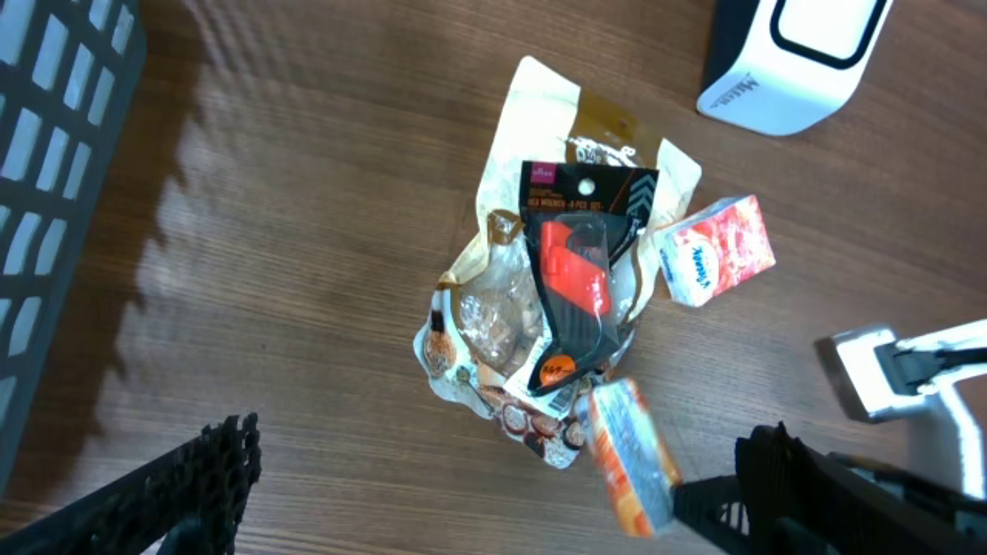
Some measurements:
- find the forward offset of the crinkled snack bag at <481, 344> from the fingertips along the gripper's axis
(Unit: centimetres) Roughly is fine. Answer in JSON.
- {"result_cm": 17}
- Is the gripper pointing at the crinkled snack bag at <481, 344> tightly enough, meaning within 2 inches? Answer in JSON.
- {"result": false}
